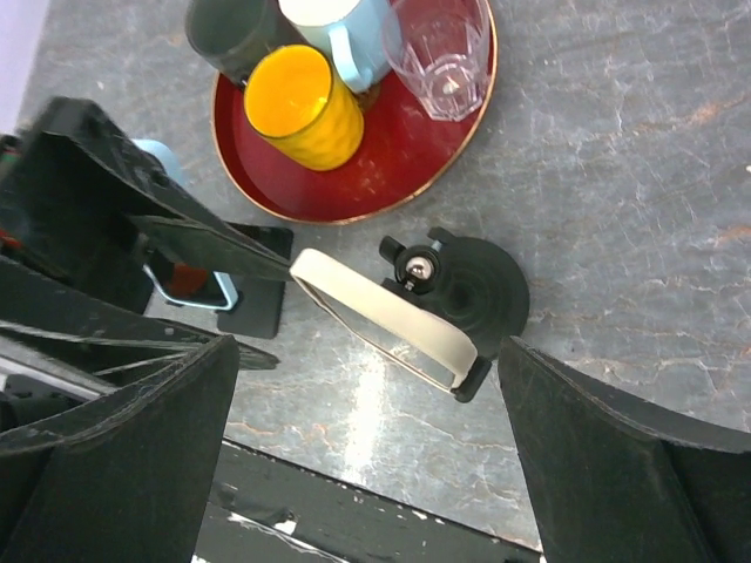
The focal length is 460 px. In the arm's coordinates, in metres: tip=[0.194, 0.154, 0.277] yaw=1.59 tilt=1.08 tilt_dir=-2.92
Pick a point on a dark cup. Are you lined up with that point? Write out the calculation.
Dark cup: pixel (229, 35)
Where the gripper would land, going straight down: (479, 357)
Offset right in the picture ≈ -0.228 m
Offset up in the picture ≈ 0.330 m
Picture right, in the arm's axes = (cos(yaw), sin(yaw)) = (cos(1.59), sin(1.59)) = (-0.019, 1.000)
Picture up, in the arm's axes = (-sin(yaw), cos(yaw)) = (-1.000, -0.019)
Move = offset right × picture right + offset up × picture up = -0.228 × (-0.019, 1.000) + 0.330 × (-1.000, -0.019) = (-0.326, -0.234) m
New position = tip + move = (0.194, 0.154) + (-0.326, -0.234) = (-0.132, -0.080) m
Distance to move = √((-0.326)² + (-0.234)²) = 0.401 m
Lined up (within 0.02 m)? 0.401 ≥ 0.02, so no
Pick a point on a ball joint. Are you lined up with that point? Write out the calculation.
Ball joint: pixel (413, 270)
Where the gripper would land, going straight down: (479, 357)
Offset right in the picture ≈ -0.008 m
Offset up in the picture ≈ 0.043 m
Picture right, in the arm's axes = (cos(yaw), sin(yaw)) = (cos(1.59), sin(1.59)) = (-0.019, 1.000)
Picture up, in the arm's axes = (-sin(yaw), cos(yaw)) = (-1.000, -0.019)
Move = offset right × picture right + offset up × picture up = -0.008 × (-0.019, 1.000) + 0.043 × (-1.000, -0.019) = (-0.043, -0.009) m
New position = tip + move = (0.194, 0.154) + (-0.043, -0.009) = (0.151, 0.145) m
Distance to move = √((-0.043)² + (-0.009)²) = 0.044 m
Lined up (within 0.02 m)? 0.044 ≥ 0.02, so no
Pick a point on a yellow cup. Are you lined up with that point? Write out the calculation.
Yellow cup: pixel (299, 106)
Where the gripper would land, going straight down: (479, 357)
Offset right in the picture ≈ -0.126 m
Offset up in the picture ≈ 0.210 m
Picture right, in the arm's axes = (cos(yaw), sin(yaw)) = (cos(1.59), sin(1.59)) = (-0.019, 1.000)
Picture up, in the arm's axes = (-sin(yaw), cos(yaw)) = (-1.000, -0.019)
Move = offset right × picture right + offset up × picture up = -0.126 × (-0.019, 1.000) + 0.210 × (-1.000, -0.019) = (-0.208, -0.130) m
New position = tip + move = (0.194, 0.154) + (-0.208, -0.130) = (-0.014, 0.024) m
Distance to move = √((-0.208)² + (-0.130)²) = 0.245 m
Lined up (within 0.02 m)? 0.245 ≥ 0.02, so no
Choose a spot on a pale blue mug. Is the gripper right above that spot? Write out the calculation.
Pale blue mug: pixel (342, 28)
Where the gripper would land, going straight down: (479, 357)
Offset right in the picture ≈ -0.077 m
Offset up in the picture ≈ 0.256 m
Picture right, in the arm's axes = (cos(yaw), sin(yaw)) = (cos(1.59), sin(1.59)) = (-0.019, 1.000)
Picture up, in the arm's axes = (-sin(yaw), cos(yaw)) = (-1.000, -0.019)
Move = offset right × picture right + offset up × picture up = -0.077 × (-0.019, 1.000) + 0.256 × (-1.000, -0.019) = (-0.255, -0.082) m
New position = tip + move = (0.194, 0.154) + (-0.255, -0.082) = (-0.061, 0.072) m
Distance to move = √((-0.255)² + (-0.082)²) = 0.268 m
Lined up (within 0.02 m)? 0.268 ≥ 0.02, so no
